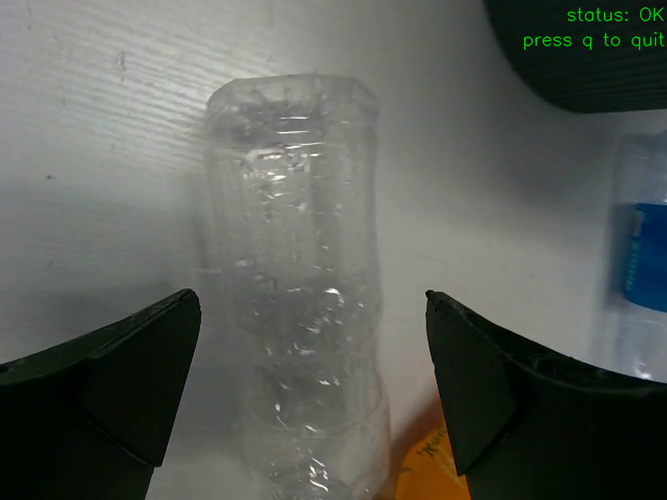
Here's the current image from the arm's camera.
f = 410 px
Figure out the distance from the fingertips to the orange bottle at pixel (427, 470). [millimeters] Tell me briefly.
122 millimetres, roughly.
